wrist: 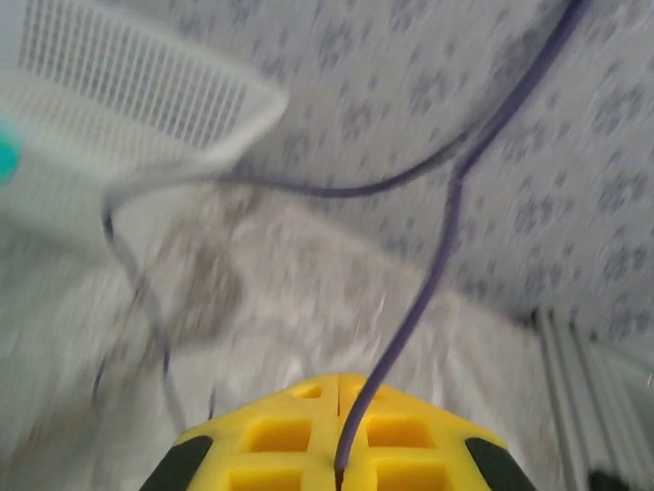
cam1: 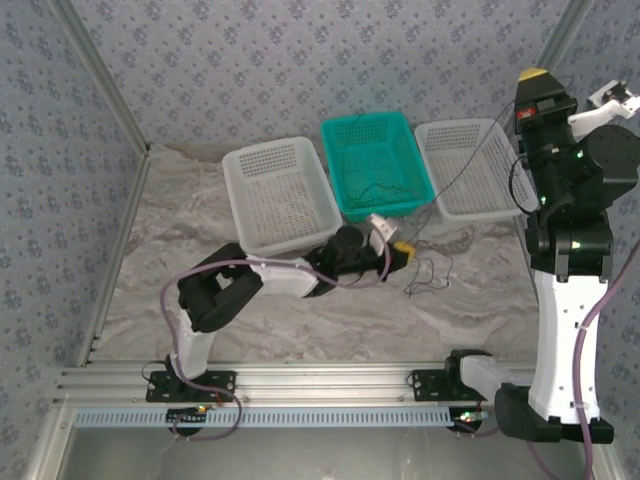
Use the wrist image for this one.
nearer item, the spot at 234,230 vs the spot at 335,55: The spot at 234,230.
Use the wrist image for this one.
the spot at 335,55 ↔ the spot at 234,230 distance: 228mm.
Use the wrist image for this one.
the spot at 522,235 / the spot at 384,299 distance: 204mm.
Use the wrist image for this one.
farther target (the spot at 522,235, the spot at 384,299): The spot at 522,235.
